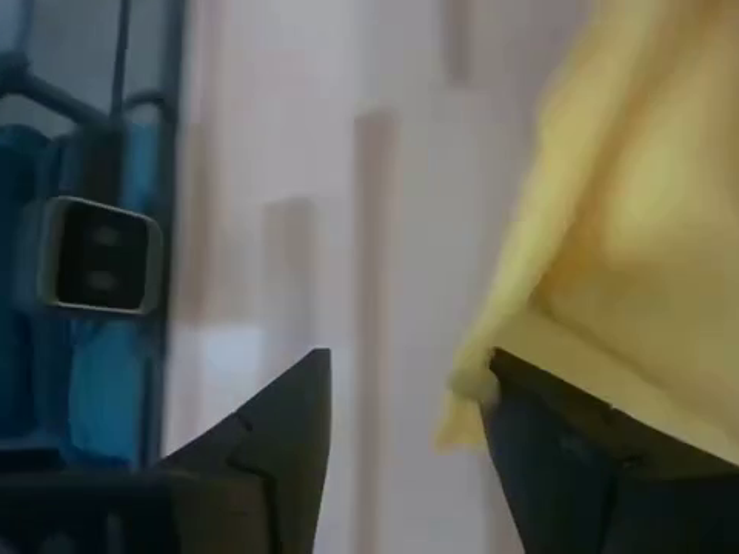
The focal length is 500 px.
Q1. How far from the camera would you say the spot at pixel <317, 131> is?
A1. 18.8 centimetres.

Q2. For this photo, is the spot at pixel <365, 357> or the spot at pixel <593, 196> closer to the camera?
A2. The spot at pixel <593, 196>.

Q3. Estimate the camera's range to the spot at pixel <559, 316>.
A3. 12.8 centimetres.

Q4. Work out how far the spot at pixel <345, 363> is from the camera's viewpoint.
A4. 16.8 centimetres.

